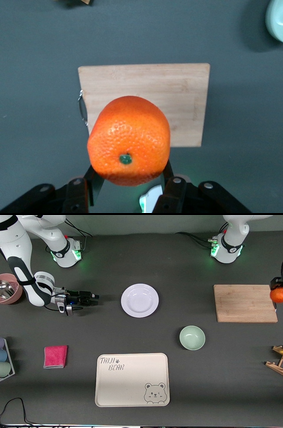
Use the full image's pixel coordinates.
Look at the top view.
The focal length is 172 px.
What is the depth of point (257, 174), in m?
0.552
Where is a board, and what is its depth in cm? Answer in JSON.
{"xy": [145, 82], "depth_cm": 43.9}
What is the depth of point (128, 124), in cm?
11.9
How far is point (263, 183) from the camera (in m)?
0.564
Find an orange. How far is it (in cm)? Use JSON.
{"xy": [129, 140], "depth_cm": 11.7}
